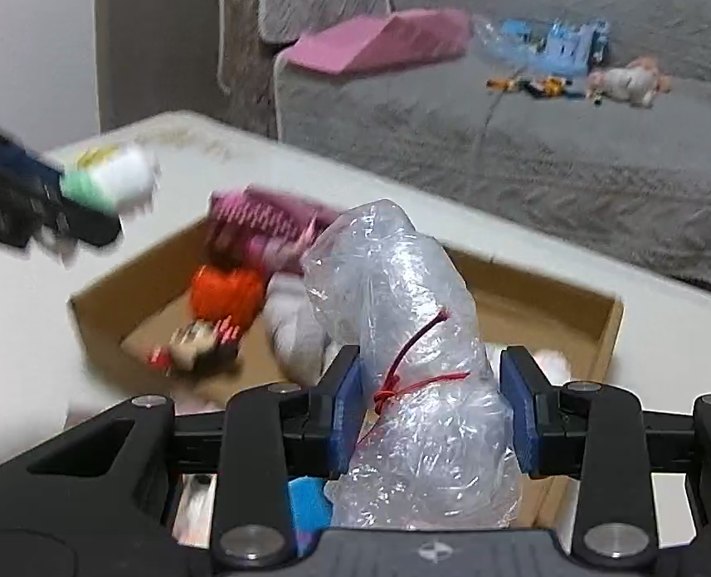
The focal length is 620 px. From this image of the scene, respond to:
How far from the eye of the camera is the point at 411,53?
54.35 inches

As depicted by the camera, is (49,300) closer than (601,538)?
No

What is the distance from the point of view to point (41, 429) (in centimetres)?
35.5

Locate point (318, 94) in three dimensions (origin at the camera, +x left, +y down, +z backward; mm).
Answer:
(93, -459, -1420)

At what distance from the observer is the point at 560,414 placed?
0.098 metres

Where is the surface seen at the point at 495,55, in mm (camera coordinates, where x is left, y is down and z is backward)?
(-346, -583, -1444)

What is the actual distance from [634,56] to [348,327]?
5.272ft

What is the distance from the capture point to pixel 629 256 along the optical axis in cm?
114.5

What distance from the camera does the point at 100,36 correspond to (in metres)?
1.630

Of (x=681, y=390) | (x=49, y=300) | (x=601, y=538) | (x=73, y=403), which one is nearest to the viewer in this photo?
(x=601, y=538)

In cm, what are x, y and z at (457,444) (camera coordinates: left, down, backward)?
(-1.9, 3.0, -11.5)

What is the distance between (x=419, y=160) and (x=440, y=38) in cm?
32.2

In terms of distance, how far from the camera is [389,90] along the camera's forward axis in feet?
4.397

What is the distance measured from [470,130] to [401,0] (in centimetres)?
76.6

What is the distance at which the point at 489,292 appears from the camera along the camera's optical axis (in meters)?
0.473

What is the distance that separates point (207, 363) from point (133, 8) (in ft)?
5.783

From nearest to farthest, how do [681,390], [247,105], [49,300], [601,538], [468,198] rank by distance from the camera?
[601,538] < [681,390] < [49,300] < [468,198] < [247,105]

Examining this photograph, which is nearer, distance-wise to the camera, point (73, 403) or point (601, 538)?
point (601, 538)

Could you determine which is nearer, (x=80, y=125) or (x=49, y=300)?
(x=49, y=300)

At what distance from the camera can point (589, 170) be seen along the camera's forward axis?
1123 millimetres

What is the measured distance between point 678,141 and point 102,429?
126.1 centimetres

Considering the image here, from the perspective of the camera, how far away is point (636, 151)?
1.078 metres

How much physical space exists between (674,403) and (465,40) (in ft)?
4.133
